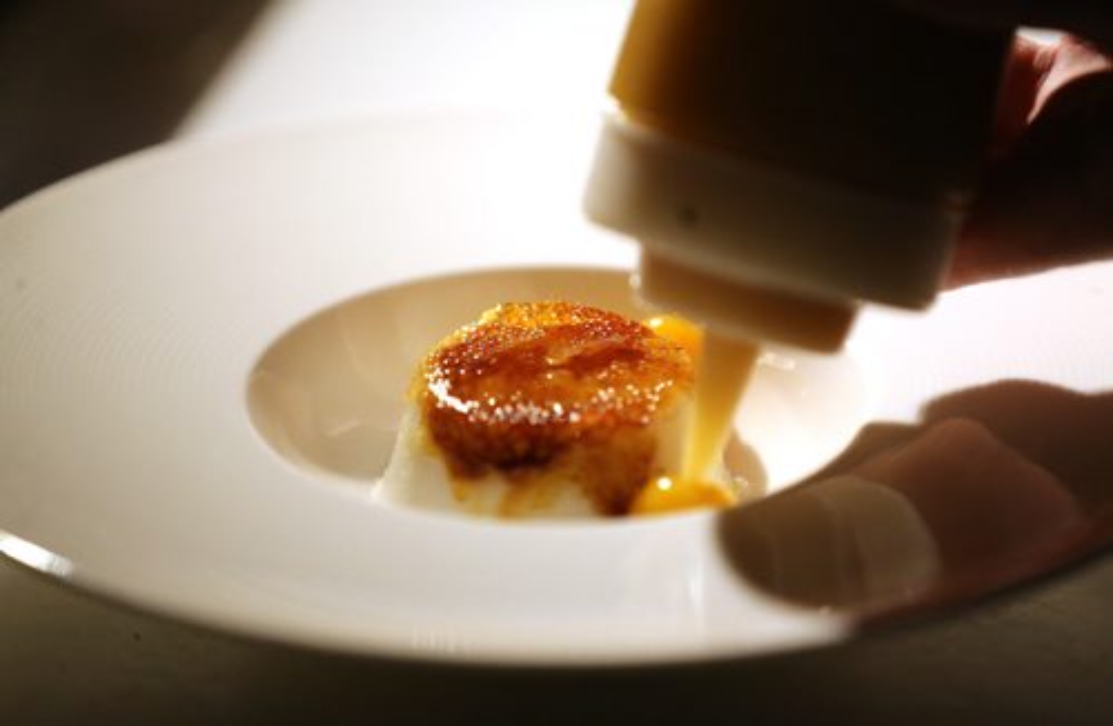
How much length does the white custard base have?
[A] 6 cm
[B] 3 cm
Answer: [A] 6 cm
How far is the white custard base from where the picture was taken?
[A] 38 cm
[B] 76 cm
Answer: [A] 38 cm
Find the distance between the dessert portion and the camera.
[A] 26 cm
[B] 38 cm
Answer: [B] 38 cm
